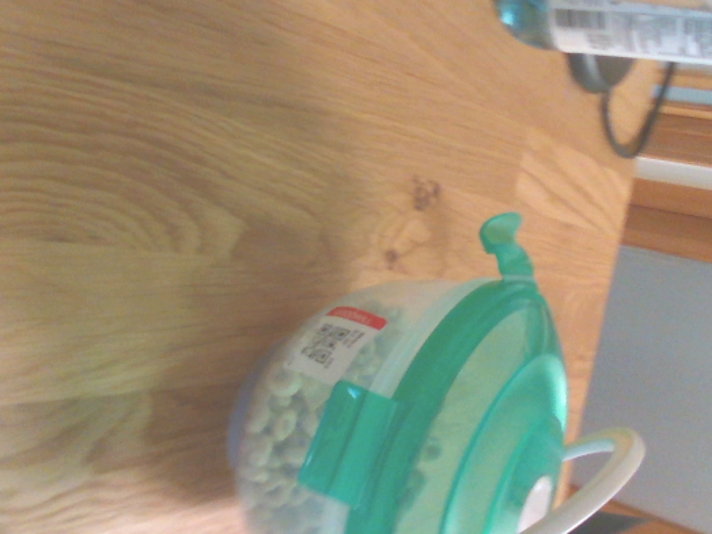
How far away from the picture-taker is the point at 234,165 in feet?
1.01

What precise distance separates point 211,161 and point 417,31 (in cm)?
14.7

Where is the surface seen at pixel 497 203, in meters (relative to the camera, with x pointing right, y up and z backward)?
(0.089, 0.040, -0.518)

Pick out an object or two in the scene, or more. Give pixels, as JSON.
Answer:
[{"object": "small white label", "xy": [333, 344]}]

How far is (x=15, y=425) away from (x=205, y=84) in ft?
0.42

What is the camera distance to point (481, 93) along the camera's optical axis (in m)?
0.47

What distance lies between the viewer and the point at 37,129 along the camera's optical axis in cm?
23.4

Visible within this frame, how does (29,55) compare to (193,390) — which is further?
(193,390)

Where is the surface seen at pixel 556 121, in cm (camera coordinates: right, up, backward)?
(13.8, 10.1, -57.3)

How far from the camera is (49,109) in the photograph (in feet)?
0.77

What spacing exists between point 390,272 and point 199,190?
0.506 ft

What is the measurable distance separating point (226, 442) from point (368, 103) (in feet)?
0.53

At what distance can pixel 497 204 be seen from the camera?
1.700ft

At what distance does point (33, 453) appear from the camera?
26.4 cm

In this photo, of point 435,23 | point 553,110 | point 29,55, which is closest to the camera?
point 29,55

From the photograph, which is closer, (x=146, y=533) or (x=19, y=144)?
(x=19, y=144)

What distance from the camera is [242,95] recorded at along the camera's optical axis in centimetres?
30.3

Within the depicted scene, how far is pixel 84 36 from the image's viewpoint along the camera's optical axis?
0.24 metres
